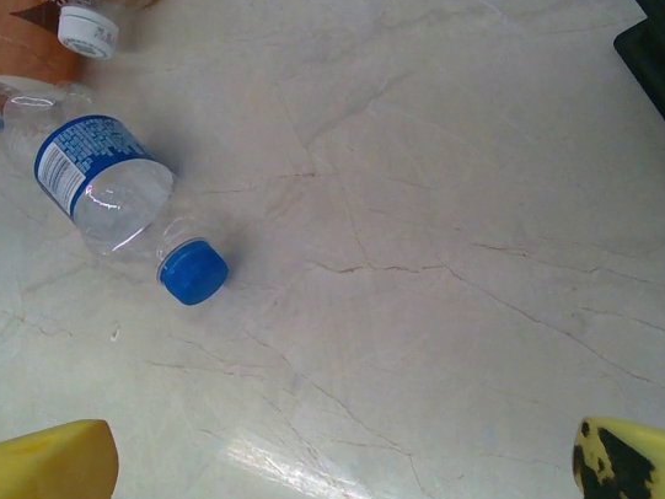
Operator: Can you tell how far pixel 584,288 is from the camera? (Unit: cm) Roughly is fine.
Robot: In this image, the depth of pixel 584,288 is roughly 19 cm.
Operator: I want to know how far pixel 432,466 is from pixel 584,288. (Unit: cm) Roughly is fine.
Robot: A string stretched from pixel 432,466 to pixel 584,288 would measure 10 cm.
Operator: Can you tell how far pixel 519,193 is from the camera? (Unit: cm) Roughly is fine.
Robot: The camera is separated from pixel 519,193 by 21 cm.
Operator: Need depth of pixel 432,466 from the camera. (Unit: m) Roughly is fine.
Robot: Pixel 432,466 sits 0.21 m from the camera.
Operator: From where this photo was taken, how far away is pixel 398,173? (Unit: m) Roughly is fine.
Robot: The camera is separated from pixel 398,173 by 0.23 m.
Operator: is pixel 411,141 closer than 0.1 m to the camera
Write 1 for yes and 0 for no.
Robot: 0
